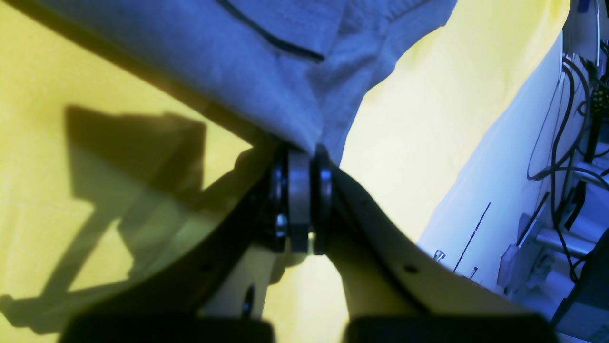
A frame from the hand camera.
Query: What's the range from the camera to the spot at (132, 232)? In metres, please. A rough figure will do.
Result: Roughly 0.10 m.
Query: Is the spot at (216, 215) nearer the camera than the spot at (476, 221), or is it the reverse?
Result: The spot at (216, 215) is in front.
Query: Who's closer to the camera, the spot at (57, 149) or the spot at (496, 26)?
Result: The spot at (57, 149) is closer.
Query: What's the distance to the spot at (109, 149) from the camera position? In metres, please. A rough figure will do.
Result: Looks like 0.08 m.
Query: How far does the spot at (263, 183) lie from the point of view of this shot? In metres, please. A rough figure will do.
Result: I'd say 0.09 m.
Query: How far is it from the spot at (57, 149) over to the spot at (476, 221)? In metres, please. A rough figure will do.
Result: I'd say 0.45 m.
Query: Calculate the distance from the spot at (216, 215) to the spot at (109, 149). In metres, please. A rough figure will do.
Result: About 0.05 m apart.
